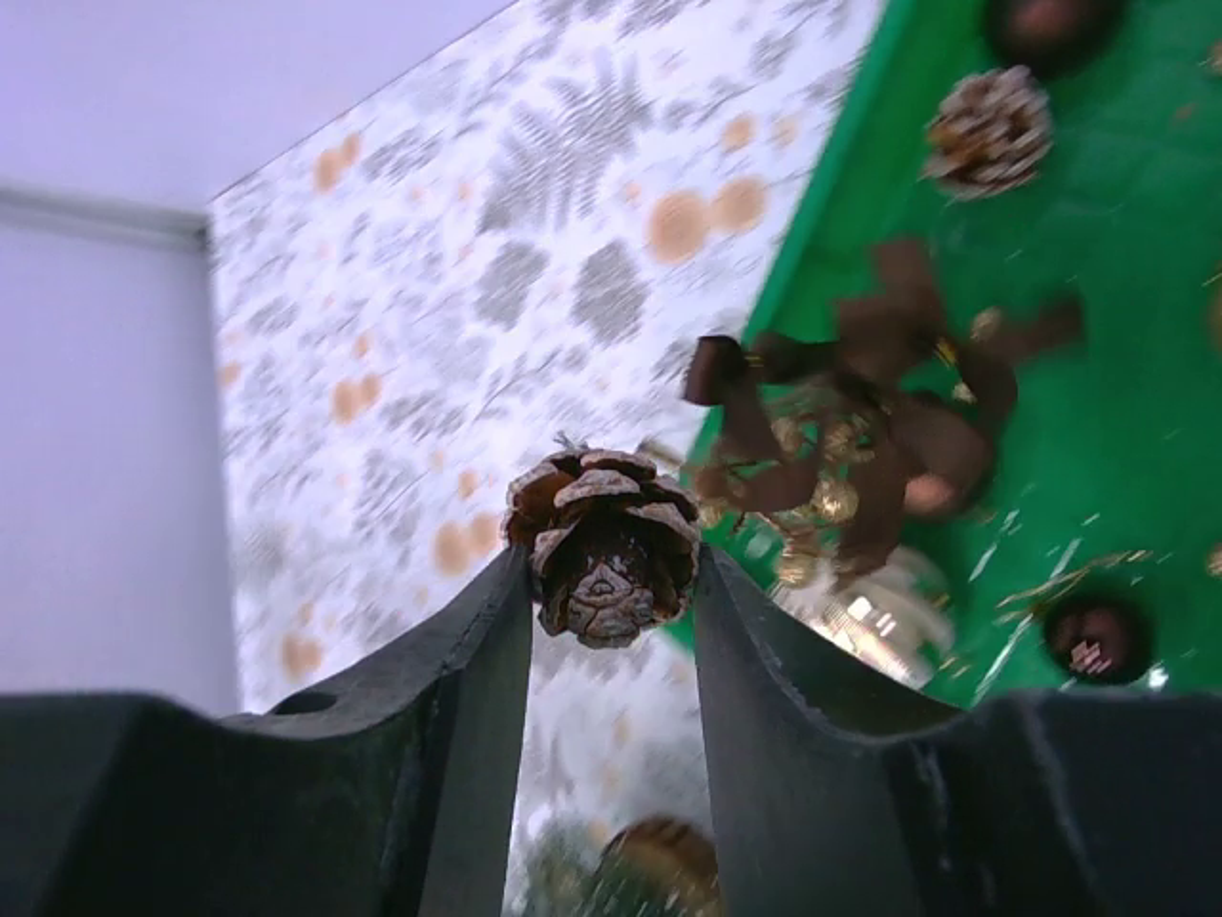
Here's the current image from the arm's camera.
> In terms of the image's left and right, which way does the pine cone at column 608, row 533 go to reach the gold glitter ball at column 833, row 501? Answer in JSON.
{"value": "right"}
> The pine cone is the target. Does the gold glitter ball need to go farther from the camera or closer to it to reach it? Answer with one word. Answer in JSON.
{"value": "closer"}
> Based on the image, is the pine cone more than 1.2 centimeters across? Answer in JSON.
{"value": true}
